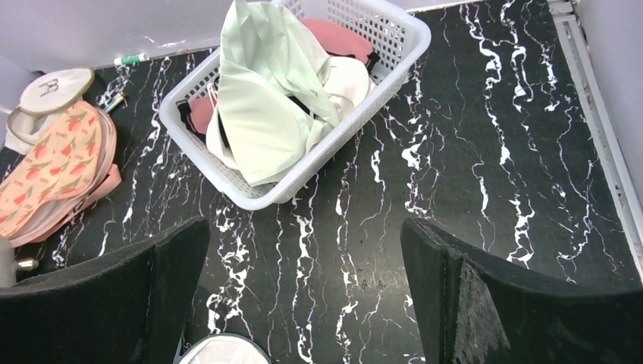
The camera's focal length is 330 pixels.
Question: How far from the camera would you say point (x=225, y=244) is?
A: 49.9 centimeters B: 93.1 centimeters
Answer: A

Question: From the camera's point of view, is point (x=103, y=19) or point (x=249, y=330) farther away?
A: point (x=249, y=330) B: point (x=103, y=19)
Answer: B

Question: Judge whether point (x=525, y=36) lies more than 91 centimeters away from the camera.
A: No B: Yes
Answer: A

